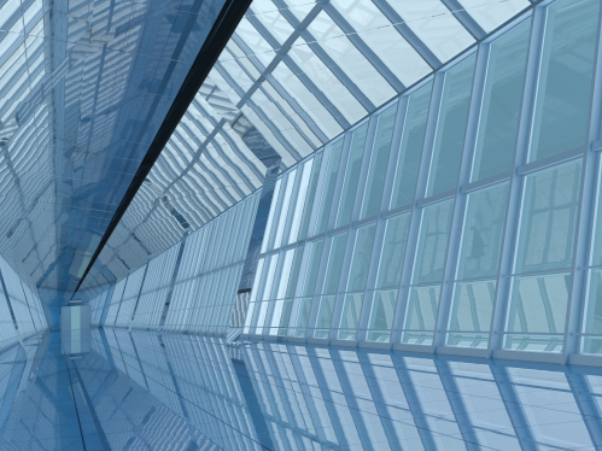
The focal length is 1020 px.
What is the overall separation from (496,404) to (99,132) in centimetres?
1082

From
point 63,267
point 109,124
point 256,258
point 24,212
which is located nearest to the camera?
point 109,124

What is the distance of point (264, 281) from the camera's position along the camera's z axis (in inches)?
998

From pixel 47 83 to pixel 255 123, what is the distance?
16.5ft

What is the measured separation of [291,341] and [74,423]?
50.9 ft

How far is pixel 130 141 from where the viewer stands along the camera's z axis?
17688 millimetres

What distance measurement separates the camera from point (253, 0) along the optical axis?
376 inches

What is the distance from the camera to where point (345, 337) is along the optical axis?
115 feet

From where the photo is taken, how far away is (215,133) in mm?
18116

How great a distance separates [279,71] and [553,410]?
7.51m

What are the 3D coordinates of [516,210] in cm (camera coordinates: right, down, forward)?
(276, -22, 1344)

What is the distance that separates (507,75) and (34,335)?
21148mm

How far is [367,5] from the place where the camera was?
1107 cm

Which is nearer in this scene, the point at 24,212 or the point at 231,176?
the point at 231,176

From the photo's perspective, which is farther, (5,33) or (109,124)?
(109,124)

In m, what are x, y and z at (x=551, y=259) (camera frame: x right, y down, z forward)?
(8.19, 0.99, 34.72)

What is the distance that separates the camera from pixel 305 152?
25.8 meters

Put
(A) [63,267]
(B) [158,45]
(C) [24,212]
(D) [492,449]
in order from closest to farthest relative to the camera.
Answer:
(D) [492,449]
(B) [158,45]
(C) [24,212]
(A) [63,267]

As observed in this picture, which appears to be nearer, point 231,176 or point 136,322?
point 231,176

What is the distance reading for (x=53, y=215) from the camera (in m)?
32.1

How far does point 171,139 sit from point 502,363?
7.52 meters

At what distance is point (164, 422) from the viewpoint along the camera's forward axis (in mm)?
8308

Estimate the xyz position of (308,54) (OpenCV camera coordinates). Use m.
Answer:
(0.10, -2.17, 13.07)
